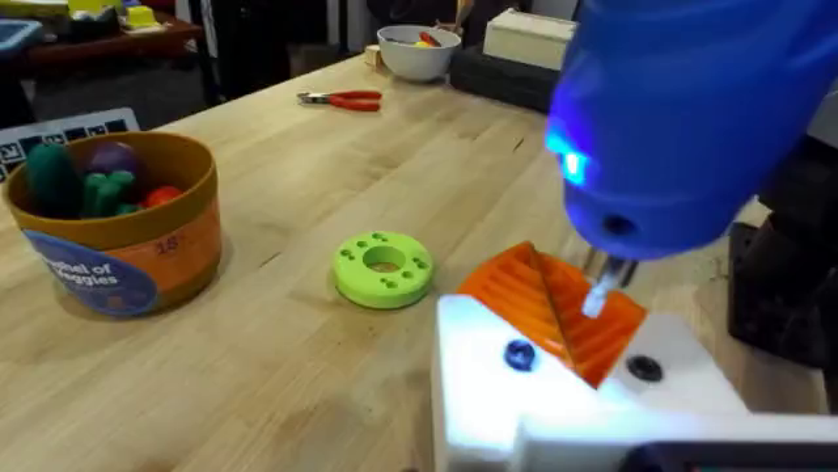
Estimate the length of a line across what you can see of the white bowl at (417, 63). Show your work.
Real size ≈ 12.4 cm
Opposite edges: (381, 53), (452, 53)
Size in the image = 452 - 381 = 71 px
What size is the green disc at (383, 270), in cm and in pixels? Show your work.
Real size ≈ 8.5 cm
Opposite edges: (333, 270), (432, 270)
Size in the image = 432 - 333 = 99 px
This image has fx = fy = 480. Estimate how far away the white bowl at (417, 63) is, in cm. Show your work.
Distance = focal length × real size / size in the image = 480 × 12.4 / 71 = 83.8 cm
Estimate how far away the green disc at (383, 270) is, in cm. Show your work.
Distance = focal length × real size / size in the image = 480 × 8.5 / 99 = 41.2 cm
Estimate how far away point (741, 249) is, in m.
0.492
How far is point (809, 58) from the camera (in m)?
0.072
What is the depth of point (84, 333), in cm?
35.8
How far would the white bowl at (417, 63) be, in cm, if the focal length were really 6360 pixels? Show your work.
Distance = focal length × real size / size in the image = 6360 × 12.4 / 71 = 1110.8 cm
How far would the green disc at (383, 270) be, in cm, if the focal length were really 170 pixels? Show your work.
Distance = focal length × real size / size in the image = 170 × 8.5 / 99 = 14.6 cm
